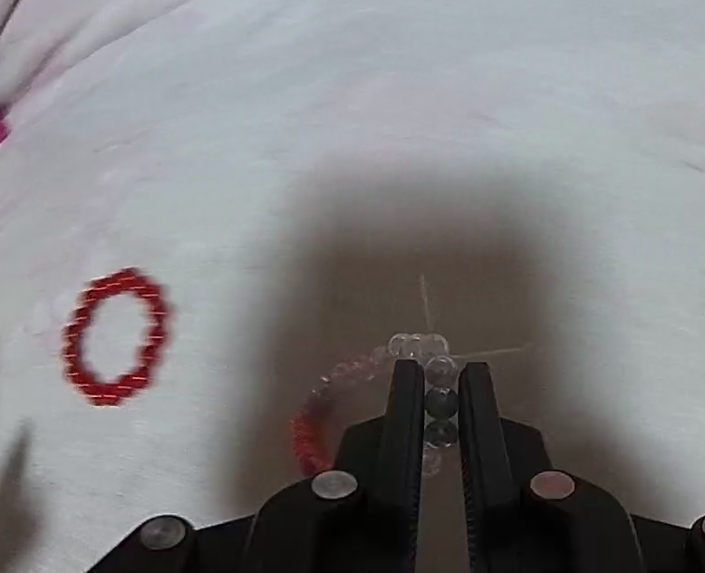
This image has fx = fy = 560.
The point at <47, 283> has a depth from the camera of 10 inches.
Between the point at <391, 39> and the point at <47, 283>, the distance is 8 inches.
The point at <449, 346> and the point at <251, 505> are 3 inches apart.
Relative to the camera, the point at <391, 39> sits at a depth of 9 inches.
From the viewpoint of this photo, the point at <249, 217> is 9 inches away.
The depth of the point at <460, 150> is 7 inches.
